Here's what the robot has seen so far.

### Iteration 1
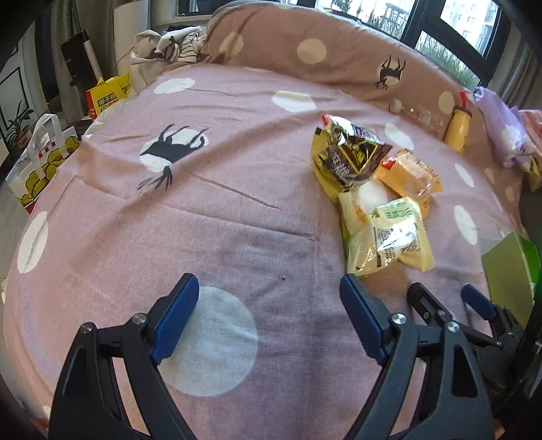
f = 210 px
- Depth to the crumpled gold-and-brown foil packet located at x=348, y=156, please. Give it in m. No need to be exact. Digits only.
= 0.16
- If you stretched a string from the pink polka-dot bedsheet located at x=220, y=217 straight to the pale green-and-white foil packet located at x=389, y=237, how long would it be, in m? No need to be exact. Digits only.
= 0.13
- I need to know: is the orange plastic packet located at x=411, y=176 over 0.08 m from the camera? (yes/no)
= Yes.

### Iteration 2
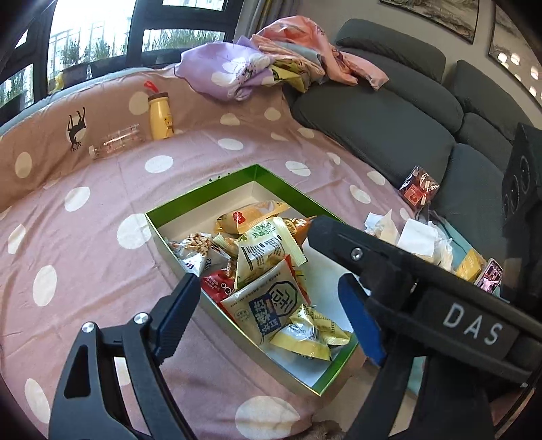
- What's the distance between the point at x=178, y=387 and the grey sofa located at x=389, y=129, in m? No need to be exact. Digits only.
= 0.86
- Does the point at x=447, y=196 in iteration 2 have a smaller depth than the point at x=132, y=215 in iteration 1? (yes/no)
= No.
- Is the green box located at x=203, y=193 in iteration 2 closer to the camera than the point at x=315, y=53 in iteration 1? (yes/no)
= Yes.
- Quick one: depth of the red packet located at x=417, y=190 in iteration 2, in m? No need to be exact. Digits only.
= 0.53
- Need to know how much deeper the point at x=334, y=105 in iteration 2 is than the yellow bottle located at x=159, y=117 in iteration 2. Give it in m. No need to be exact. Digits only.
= 0.24
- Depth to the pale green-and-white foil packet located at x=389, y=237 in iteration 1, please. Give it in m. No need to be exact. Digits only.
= 0.14
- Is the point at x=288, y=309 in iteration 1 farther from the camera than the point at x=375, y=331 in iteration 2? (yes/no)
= Yes.
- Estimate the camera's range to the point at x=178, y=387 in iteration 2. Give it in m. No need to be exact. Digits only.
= 0.15
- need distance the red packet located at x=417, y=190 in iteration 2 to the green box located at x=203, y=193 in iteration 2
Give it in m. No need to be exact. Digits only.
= 0.61
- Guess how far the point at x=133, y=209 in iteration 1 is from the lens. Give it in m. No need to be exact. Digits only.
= 0.13
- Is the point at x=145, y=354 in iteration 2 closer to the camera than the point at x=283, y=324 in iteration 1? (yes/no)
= Yes.
